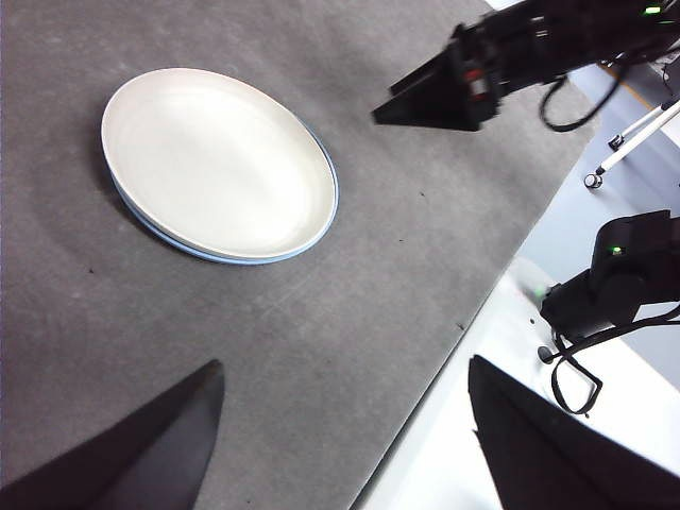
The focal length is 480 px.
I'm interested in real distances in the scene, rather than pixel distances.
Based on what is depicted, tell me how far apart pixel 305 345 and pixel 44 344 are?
183 mm

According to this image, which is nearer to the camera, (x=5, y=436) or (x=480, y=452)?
(x=5, y=436)

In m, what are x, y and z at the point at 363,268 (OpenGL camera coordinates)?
(0.015, -0.012, -0.467)

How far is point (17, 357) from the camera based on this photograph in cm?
30.6

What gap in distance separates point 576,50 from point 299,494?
396mm

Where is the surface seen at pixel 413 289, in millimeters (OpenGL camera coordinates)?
(66, -34, -481)

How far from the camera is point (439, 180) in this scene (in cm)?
58.3

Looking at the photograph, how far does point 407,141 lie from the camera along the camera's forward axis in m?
0.59

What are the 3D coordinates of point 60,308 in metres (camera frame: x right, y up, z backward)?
(-0.197, -0.036, -0.331)

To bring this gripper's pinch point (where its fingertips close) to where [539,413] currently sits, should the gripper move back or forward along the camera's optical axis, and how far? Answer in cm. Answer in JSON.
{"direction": "back", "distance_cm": 3.3}

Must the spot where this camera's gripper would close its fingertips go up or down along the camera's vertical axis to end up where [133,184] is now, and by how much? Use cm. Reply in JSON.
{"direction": "up", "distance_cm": 8.7}

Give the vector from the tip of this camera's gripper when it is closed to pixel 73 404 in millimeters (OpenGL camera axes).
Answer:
(-175, -65, -184)

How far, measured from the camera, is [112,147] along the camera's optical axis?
1.264 ft

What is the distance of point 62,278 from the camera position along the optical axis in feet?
1.12

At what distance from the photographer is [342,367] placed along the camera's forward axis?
404 mm

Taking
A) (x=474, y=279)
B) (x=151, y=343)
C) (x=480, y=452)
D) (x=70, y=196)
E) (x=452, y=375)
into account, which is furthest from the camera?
(x=474, y=279)

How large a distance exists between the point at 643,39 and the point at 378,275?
0.939 feet

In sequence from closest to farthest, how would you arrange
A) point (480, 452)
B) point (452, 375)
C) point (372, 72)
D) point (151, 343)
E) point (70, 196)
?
point (151, 343)
point (70, 196)
point (480, 452)
point (452, 375)
point (372, 72)

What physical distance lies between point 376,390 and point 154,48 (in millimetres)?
401

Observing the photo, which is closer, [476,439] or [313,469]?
[313,469]

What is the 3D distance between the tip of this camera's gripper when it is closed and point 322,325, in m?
0.29

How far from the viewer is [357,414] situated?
1.275 feet

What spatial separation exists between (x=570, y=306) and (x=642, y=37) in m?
0.25

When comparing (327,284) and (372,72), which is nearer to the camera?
(327,284)

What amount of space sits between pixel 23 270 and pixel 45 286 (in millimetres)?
18

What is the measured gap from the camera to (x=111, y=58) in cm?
46.1

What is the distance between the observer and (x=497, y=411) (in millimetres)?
100
